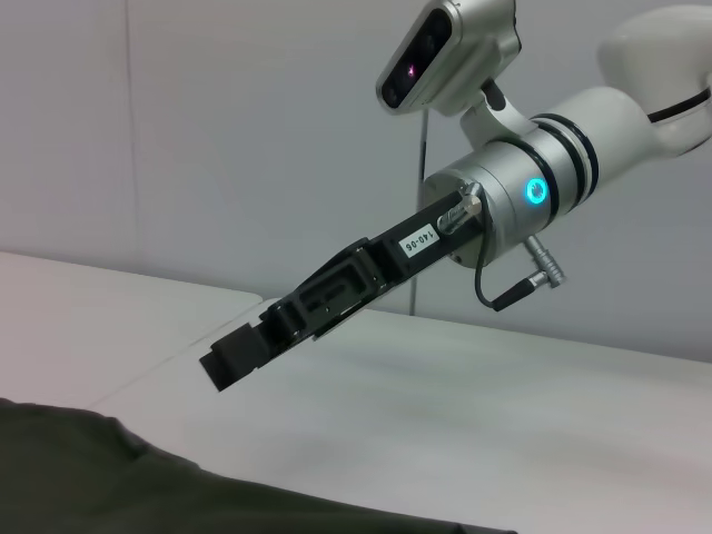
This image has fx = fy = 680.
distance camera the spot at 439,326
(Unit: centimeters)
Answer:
77.6 centimeters
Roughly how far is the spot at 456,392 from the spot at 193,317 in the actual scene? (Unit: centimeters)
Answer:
32.4 centimeters
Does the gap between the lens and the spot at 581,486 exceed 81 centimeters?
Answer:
no
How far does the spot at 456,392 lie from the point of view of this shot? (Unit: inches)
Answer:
23.9 inches
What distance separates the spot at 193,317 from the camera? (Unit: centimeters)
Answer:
77.2 centimeters
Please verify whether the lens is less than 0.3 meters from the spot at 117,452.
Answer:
no
